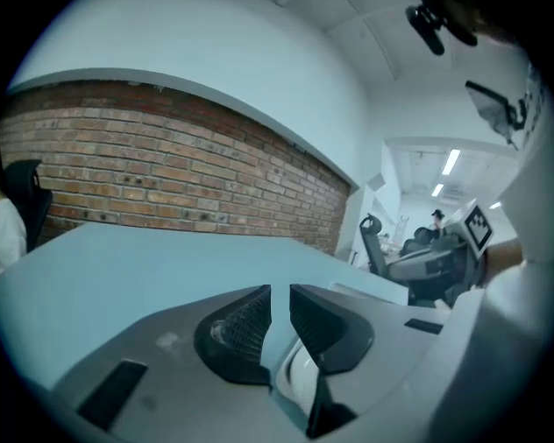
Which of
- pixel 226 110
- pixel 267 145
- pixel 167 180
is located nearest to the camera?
pixel 167 180

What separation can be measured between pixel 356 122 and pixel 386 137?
45.8 cm

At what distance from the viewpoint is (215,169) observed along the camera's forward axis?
61.4 centimetres

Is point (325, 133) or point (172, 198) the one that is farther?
point (325, 133)

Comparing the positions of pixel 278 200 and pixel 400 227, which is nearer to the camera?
pixel 278 200

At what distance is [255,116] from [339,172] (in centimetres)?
91.1

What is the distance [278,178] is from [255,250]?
20.43 inches

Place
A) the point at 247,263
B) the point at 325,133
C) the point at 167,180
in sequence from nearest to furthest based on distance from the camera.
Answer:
the point at 247,263 < the point at 167,180 < the point at 325,133

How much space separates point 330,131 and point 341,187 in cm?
66.5

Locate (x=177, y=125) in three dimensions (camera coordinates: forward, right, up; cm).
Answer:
(45.1, -46.8, 45.1)

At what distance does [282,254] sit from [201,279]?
0.377 m

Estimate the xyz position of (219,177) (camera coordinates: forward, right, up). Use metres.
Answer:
(0.636, -0.298, 0.230)

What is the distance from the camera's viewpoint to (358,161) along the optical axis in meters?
1.273

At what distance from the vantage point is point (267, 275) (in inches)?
15.13

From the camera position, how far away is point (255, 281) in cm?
33.9

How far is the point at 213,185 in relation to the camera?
62.6 cm

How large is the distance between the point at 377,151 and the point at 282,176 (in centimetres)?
132.8

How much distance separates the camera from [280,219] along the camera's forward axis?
93.4 cm

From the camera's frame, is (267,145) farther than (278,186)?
No

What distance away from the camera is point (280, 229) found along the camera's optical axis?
0.953 m

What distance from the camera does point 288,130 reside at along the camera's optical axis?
69.0cm

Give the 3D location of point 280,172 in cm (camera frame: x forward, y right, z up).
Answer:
(86.2, 2.7, 33.0)

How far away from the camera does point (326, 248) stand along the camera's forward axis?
141.9 centimetres
